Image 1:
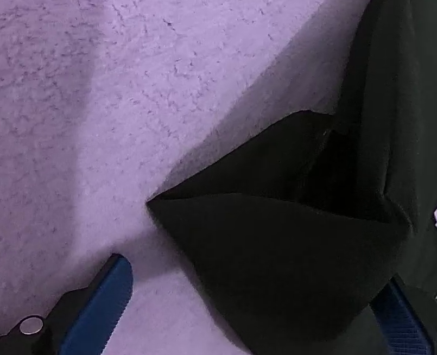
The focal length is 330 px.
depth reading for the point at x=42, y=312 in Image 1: 96 mm.
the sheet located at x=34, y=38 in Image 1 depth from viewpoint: 80 mm.
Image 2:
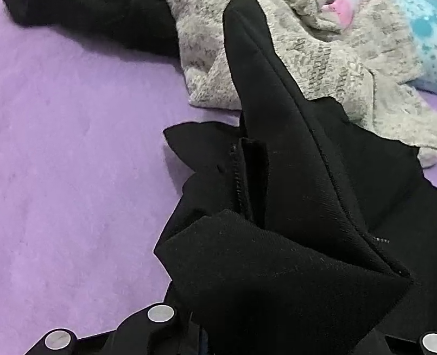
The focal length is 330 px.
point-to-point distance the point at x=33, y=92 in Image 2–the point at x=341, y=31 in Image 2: 537 mm.
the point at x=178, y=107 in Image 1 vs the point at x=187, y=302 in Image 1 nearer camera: The point at x=178, y=107 in Image 1.
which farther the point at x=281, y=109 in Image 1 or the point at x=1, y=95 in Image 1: The point at x=281, y=109 in Image 1.
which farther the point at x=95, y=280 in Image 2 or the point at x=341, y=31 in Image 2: The point at x=341, y=31 in Image 2.
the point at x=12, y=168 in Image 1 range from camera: 84 mm.
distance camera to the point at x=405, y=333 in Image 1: 79 mm.
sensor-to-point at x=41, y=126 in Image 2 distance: 338 mm.
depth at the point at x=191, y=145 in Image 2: 339 mm.
